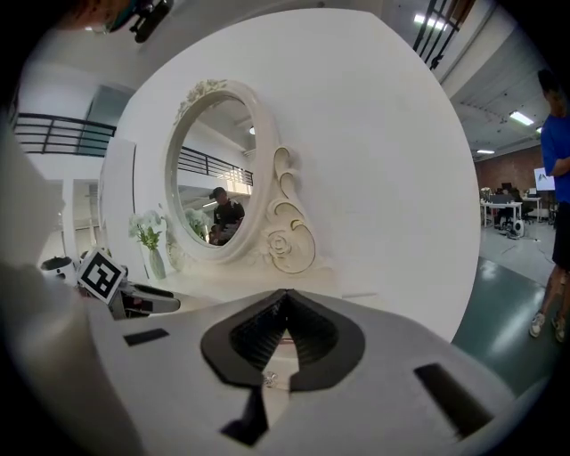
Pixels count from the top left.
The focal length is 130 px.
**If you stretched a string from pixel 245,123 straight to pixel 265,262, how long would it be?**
approximately 41.3 cm

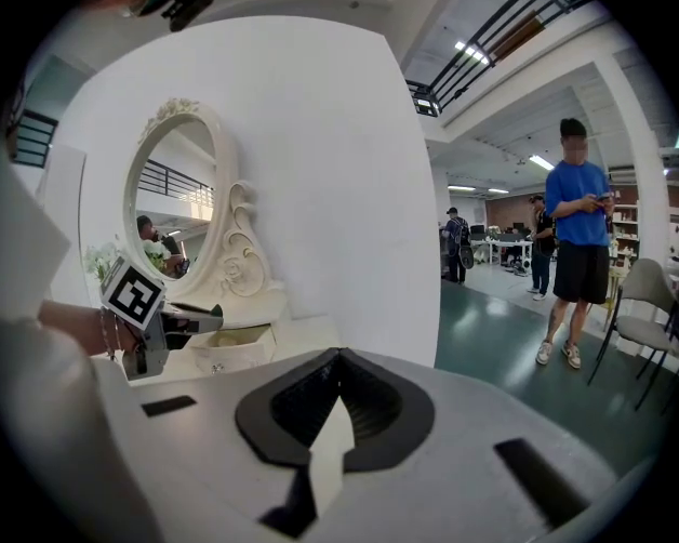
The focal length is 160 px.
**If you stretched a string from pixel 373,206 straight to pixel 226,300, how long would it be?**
approximately 51.9 cm

